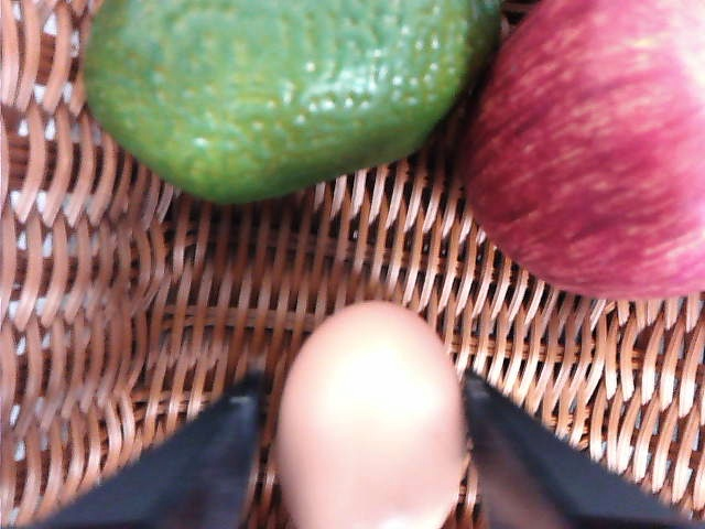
Judging from the image, how far is the egg at 369,423 from point 257,508? Reply in plain English.
Approximately 6.1 cm.
what is distance of the egg at 369,423 to the camera
Reply in plain English.
Looks like 10.0 cm.
In this image, is point 415,323 over 9 cm away from the camera? Return a boolean.
True
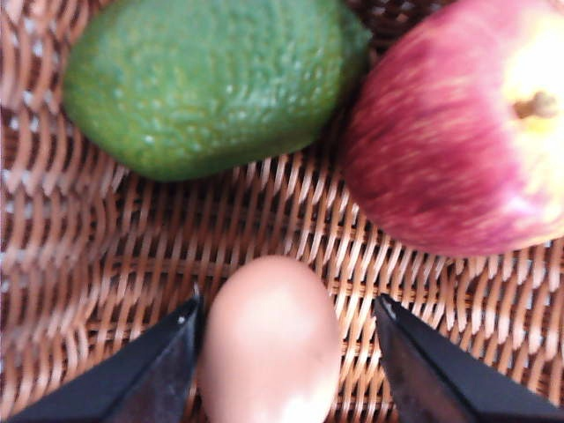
Judging from the image, how far is the pale tan egg at 268,347 from the green bumpy fruit at 212,84? Reply in plain English.
Approximately 6.9 cm.
what is distance of the red apple at 458,132 to the camera
Reply in plain English.
Looks like 8.7 cm.
In this image, is point 258,168 over 30 cm away from the camera? Return a boolean.
False
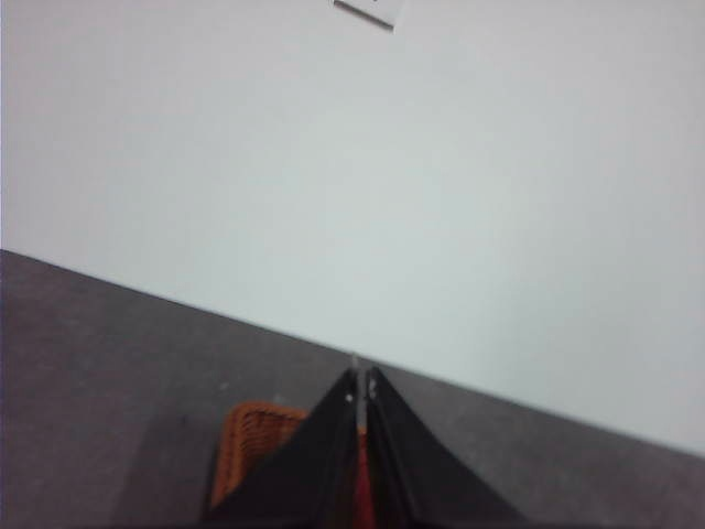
Judging from the image, how far is point 241,75 from the basket at 259,440? Reply in plain English.
Approximately 46.7 cm.
what is distance of the basket at 259,440 to the camera
Reply in plain English.
Looks like 44.0 cm.
In this image, is point 403,177 over 200 cm away from the camera? Return a boolean.
False
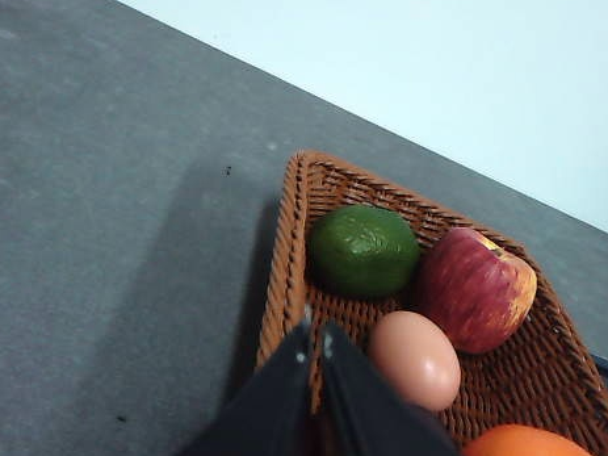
Judging from the image, how far is point 129,168 from the egg at 412,360? Reply in plain English.
Approximately 23.7 cm.
what is distance of point 89,342 to the camera
Reply in plain English.
Looks like 28.5 cm.
In this image, is point 219,375 over 20 cm away from the camera? Return a boolean.
True
